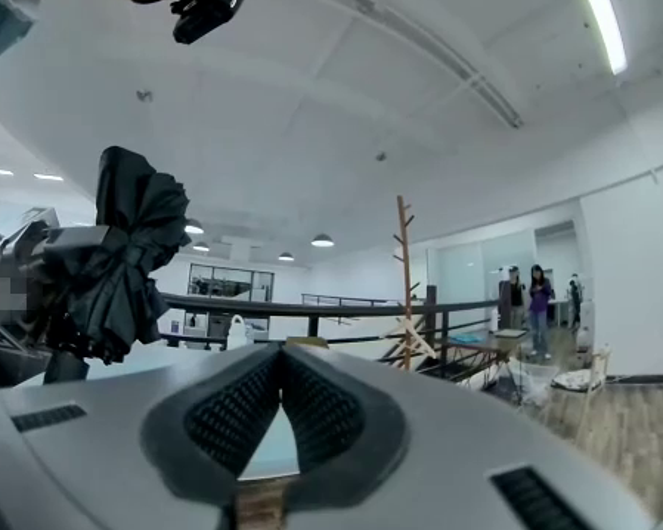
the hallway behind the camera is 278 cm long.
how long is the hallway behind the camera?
it's 278 cm long.
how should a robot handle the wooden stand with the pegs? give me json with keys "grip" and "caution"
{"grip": "hold the upright pole firmly, not the pegs", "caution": "keep it upright and move slowly so it doesn't tip over"}
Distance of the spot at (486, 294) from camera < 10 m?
yes
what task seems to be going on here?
it's not clear, since the gripper doesn't seem to be holding or working on anything obvious.
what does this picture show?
a gripper's view of a bright white indoor room with a dark railing, a wooden peg stand, something wrapped in black material on the left, and people standing in the background.
